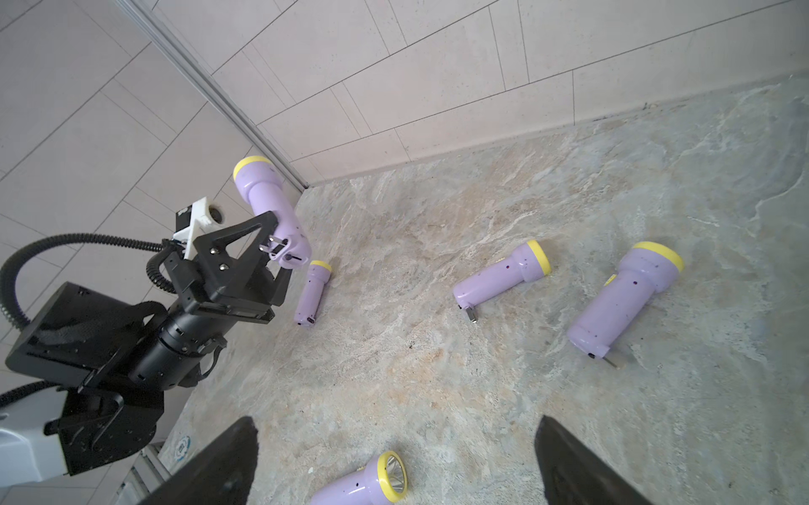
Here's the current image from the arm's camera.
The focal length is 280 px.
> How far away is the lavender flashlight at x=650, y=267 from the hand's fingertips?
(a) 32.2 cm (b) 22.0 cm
(a)
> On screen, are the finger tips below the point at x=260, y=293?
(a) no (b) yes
(b)
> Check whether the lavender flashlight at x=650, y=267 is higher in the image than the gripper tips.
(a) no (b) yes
(b)
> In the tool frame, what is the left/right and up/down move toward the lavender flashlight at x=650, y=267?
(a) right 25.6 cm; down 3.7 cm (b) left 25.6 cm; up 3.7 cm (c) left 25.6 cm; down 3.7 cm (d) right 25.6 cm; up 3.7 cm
(a)
